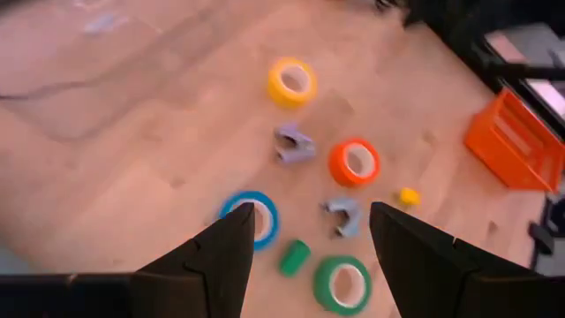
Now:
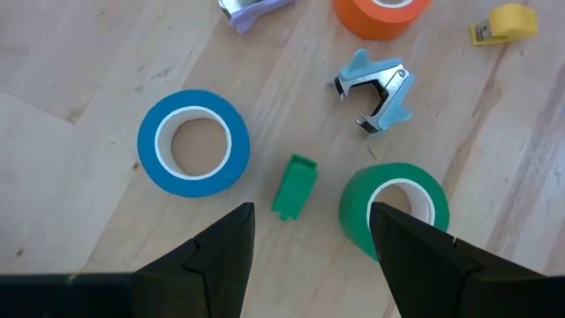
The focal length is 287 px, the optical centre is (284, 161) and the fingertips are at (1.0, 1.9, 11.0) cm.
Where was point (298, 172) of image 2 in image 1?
[302, 249]
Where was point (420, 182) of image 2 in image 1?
[360, 269]
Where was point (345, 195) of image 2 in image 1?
[319, 269]
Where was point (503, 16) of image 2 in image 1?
[406, 193]
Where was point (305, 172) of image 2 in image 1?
[303, 249]
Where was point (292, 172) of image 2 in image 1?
[296, 247]
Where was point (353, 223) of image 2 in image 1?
[322, 285]
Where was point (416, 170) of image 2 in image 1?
[358, 262]
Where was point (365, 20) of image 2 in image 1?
[345, 178]
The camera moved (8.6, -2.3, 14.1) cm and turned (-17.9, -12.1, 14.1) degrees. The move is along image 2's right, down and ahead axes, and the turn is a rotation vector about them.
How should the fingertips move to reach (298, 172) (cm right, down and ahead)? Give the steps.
Same point in image 1: (302, 249)
Lens distortion: small
Without the rotation = (302, 249) rotated by (17.9, 12.1, -14.1) degrees = (373, 144)
Parallax in x = 373 − 298 = 75 px
Pixels from centre = 373 − 284 = 89 px
Depth = (focal length × move right − pixels from centre × move ahead) / parallax = (287 × 8.6 − 89 × 14.1) / 75 = (2468.2 − 1254.9) / 75 = 1213.3 / 75 = 16.2 cm
Right of the camera = (x − centre x) × depth / focal length = (298 − 284) × 16.2 / 287 = 0.8 cm
Down from the camera = (y − centre y) × depth / focal length = (172 − 161) × 16.2 / 287 = 0.6 cm
Offset = (right, down, depth) − fingertips = (0.8, 0.6, 16.2) − (1.0, 1.9, 11.0) = (-0.2, -1.3, 5.2) cm
Is that point where the fingertips would close? no
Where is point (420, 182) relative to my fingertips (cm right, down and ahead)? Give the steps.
Same point in image 1: (360, 269)
Lens distortion: small
Without the rotation = (360, 269) rotated by (17.9, 12.1, -14.1) degrees = (438, 151)
Parallax in y = 151 − 182 = -31 px
Pixels from centre = 151 − 161 = -10 px
Depth = (focal length × move down − pixels from centre × move ahead) / parallax = (287 × (-2.3) − (-10) × 14.1) / (-31) = (-660.1 − (-141)) / (-31) = -519.1 / (-31) = 16.7 cm
Right of the camera = (x − centre x) × depth / focal length = (420 − 284) × 16.7 / 287 = 7.9 cm
Down from the camera = (y − centre y) × depth / focal length = (182 − 161) × 16.7 / 287 = 1.2 cm
Offset = (right, down, depth) − fingertips = (7.9, 1.2, 16.7) − (1.0, 1.9, 11.0) = (6.9, -0.7, 5.7) cm
Is that point where the fingertips would close? no
